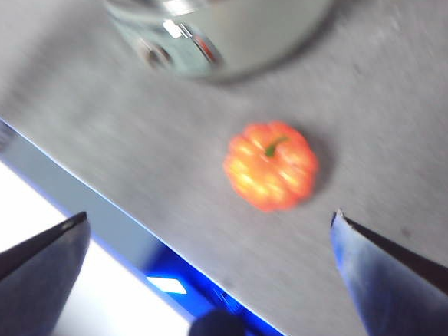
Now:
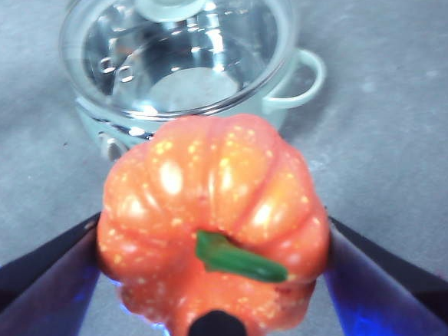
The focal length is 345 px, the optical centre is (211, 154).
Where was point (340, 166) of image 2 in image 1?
[414, 31]
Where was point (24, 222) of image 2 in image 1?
[96, 141]
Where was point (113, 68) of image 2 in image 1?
out of view
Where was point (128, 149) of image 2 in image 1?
[165, 51]
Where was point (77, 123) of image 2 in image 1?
[126, 42]
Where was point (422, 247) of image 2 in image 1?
out of view
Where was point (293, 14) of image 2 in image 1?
out of view
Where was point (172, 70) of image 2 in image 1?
out of view
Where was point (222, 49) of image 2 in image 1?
out of view
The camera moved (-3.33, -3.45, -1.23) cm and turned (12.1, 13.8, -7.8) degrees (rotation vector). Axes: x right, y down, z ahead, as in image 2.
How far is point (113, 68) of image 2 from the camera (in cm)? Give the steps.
Match in image 1: out of view, so can't triangulate
Depth ≈ 43.2 cm
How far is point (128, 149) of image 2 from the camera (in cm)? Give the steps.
Match in image 1: (165, 51)
Lens distortion: small
Without the rotation = (165, 51) rotated by (-12.1, -13.8, 7.8) degrees = (90, 112)
Shift in x = 90 - 128 = -38 px
Pixels from centre = 90 - 211 = -121 px
Depth = (focal length × move right - pixels from centre × move ahead) / shift = (345 × (-3.33) - (-121) × (-1.23)) / (-38) = (-1148.85 - 148.83) / (-38) = -1297.68 / (-38) = 34.1 cm
